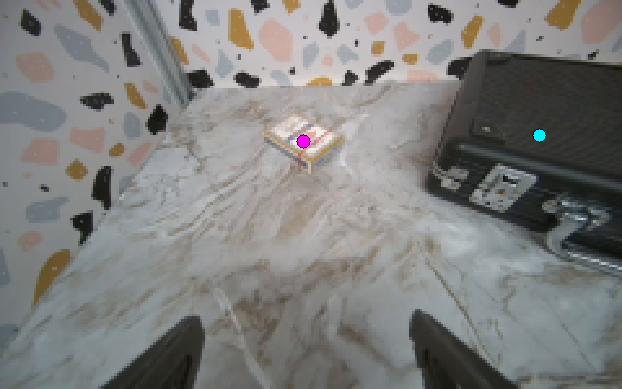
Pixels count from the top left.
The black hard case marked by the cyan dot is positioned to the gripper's right.
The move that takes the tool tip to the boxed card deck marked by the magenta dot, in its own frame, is 0.4 centimetres left, 3.0 centimetres up and 19.7 centimetres forward.
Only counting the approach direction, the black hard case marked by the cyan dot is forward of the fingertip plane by 11.2 centimetres.
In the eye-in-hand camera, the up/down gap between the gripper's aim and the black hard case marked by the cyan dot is 5.4 centimetres up.
